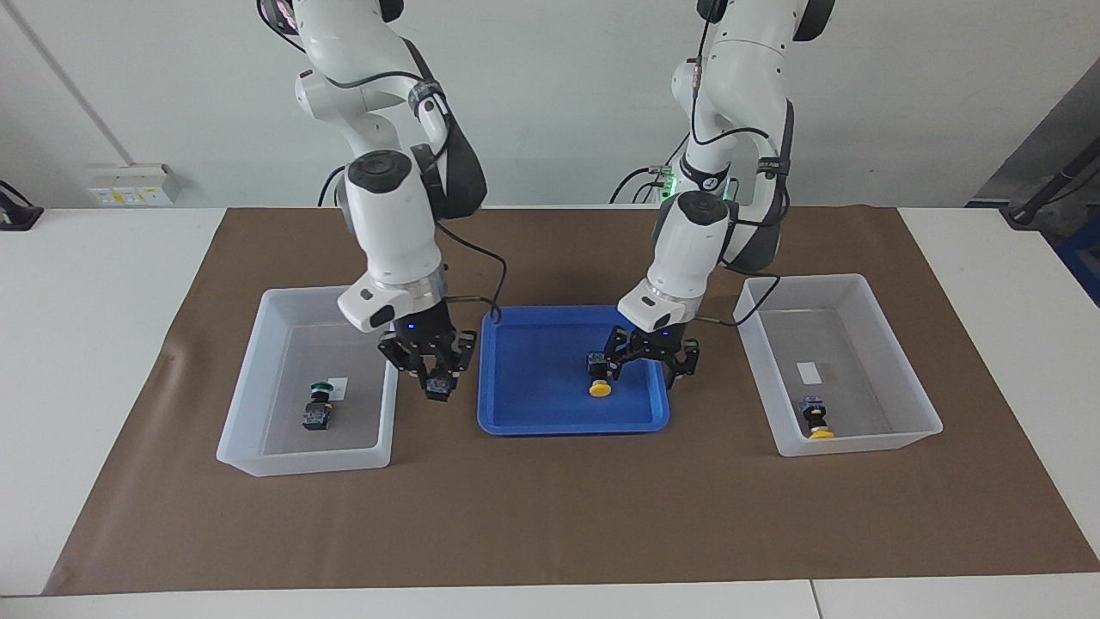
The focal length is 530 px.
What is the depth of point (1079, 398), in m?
1.002
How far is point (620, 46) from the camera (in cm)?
158.3
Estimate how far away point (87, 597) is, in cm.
75.9
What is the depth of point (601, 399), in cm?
95.2
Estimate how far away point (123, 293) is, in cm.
107.2
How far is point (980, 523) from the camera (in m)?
0.852
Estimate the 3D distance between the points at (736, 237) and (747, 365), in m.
0.336
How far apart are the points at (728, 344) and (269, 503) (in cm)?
85.2
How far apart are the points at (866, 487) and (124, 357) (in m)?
1.345
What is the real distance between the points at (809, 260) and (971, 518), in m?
0.556
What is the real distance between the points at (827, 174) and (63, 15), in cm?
248.3
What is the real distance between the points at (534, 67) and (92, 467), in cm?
144.1
